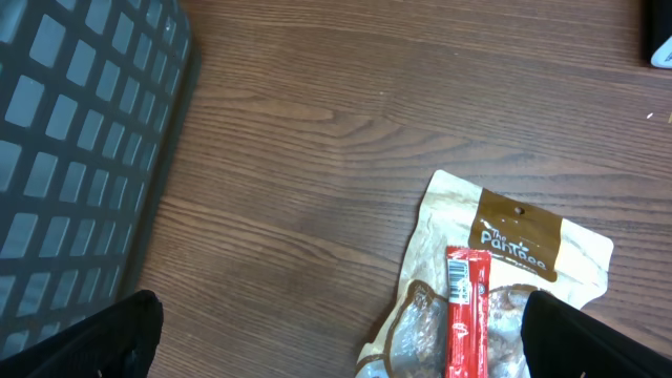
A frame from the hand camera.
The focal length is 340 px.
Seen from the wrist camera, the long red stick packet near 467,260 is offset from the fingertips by 102 millimeters right.
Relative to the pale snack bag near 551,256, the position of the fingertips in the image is lower.
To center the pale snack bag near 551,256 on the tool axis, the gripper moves 171 millimeters right and 93 millimeters down.
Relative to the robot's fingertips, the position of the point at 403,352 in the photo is lower.
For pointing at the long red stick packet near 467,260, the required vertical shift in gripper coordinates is down.
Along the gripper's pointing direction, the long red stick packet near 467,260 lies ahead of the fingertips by 142 millimeters.
